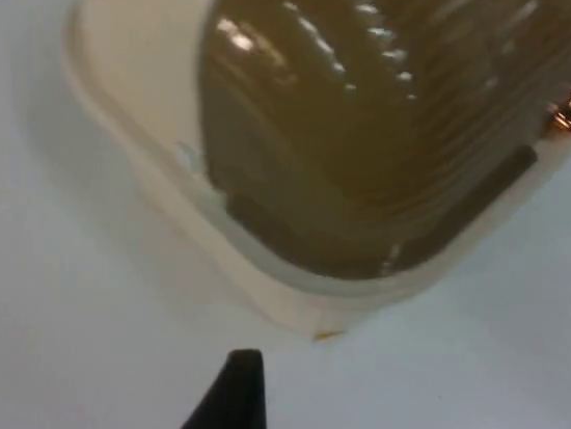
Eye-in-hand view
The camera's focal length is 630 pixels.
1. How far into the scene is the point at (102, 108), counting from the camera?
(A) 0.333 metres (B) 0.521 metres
A
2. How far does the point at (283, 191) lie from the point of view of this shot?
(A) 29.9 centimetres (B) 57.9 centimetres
A
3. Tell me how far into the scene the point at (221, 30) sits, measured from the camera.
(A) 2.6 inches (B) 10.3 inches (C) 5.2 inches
B
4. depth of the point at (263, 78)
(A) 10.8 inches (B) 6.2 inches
A
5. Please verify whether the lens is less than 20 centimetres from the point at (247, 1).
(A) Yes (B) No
B
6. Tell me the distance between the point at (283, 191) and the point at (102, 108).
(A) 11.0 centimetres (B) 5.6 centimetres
A
